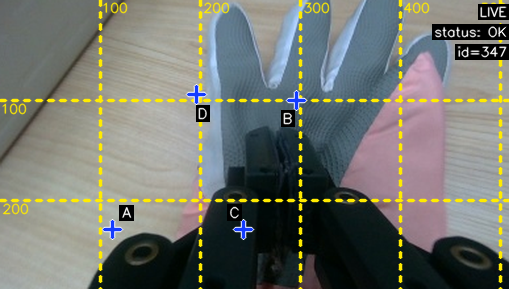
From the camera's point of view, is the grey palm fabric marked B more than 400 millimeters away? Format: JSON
{"answer": false}
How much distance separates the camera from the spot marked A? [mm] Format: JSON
{"answer_mm": 152}
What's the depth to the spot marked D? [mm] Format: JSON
{"answer_mm": 186}
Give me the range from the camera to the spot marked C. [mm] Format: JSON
{"answer_mm": 61}
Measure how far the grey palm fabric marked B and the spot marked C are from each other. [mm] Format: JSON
{"answer_mm": 115}
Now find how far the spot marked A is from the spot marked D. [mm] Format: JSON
{"answer_mm": 94}
